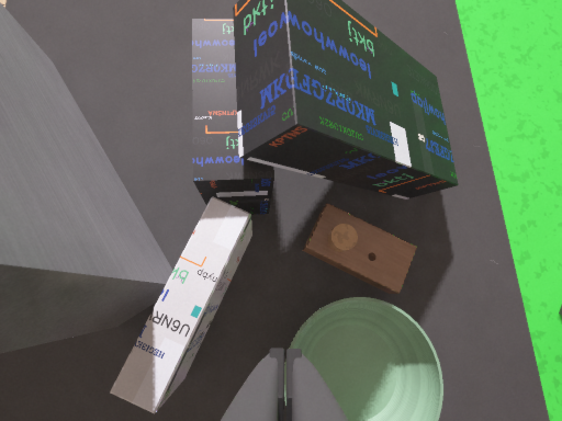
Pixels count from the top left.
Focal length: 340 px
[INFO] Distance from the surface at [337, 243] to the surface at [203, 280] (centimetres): 8.0
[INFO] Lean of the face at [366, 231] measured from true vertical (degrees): 90
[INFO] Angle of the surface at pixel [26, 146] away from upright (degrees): 0
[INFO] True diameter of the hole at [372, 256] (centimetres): 0.5
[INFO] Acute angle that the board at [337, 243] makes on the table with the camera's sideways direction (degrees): 26
